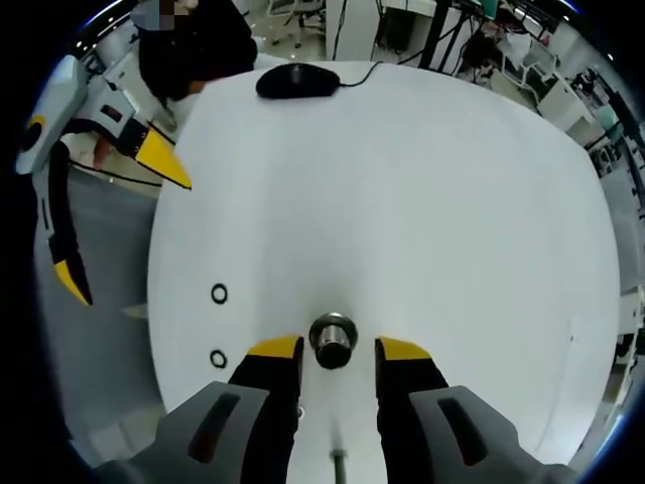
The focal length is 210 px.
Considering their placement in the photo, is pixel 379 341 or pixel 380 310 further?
pixel 380 310

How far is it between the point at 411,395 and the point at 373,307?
0.379 ft

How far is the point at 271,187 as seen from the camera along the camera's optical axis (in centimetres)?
19.5

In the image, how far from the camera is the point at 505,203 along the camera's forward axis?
19.1 cm

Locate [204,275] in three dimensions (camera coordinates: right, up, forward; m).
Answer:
(-0.119, -0.028, 0.176)

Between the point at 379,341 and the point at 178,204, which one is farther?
the point at 178,204

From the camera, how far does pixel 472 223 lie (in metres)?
0.18

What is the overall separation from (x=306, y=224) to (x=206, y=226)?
10.4 cm

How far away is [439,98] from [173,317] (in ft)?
1.44

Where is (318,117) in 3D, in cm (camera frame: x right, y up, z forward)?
(-1.3, 15.0, 21.6)

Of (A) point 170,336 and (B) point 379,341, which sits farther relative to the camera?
(A) point 170,336

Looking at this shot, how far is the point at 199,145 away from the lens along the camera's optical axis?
0.702 feet

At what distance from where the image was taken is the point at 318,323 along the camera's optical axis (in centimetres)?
15.0

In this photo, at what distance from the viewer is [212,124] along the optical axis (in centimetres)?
22.2

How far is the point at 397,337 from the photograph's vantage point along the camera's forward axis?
16.3 cm

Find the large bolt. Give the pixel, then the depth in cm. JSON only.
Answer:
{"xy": [334, 334], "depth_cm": 11.3}

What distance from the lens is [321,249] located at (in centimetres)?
18.1

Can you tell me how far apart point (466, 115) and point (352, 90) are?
0.563 ft
